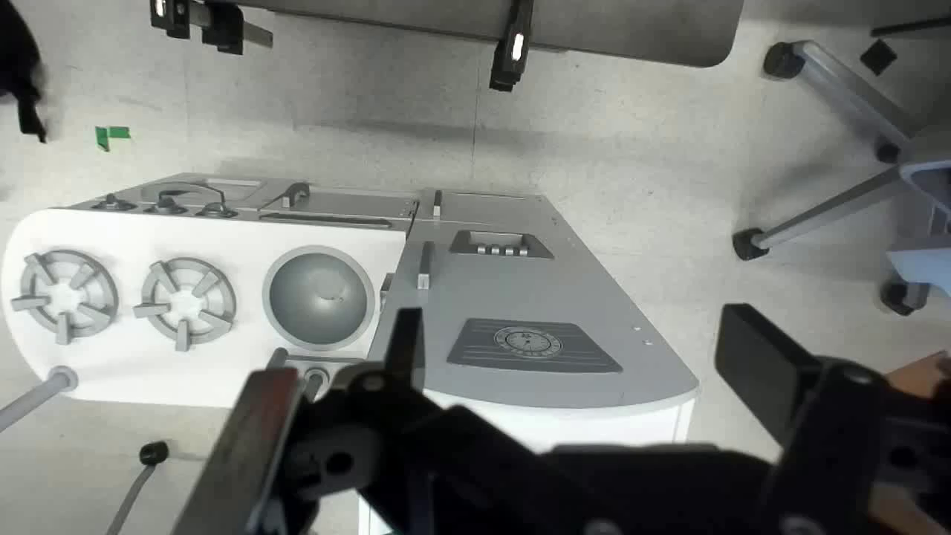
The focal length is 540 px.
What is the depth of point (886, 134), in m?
1.113
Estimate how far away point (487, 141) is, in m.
1.219
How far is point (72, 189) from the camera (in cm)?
125.1
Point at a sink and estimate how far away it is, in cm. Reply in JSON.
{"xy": [322, 300], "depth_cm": 81.2}
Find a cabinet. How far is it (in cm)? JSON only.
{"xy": [536, 290], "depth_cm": 53.8}
